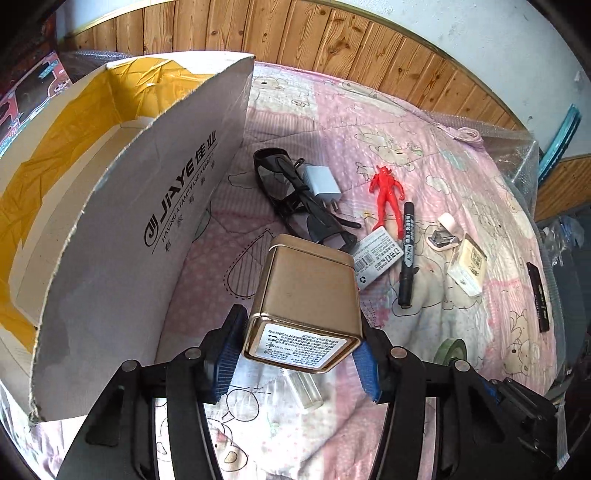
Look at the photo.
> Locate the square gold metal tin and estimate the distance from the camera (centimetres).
x=306, y=299, 9 cm
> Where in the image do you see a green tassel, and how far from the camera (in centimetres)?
Not in view
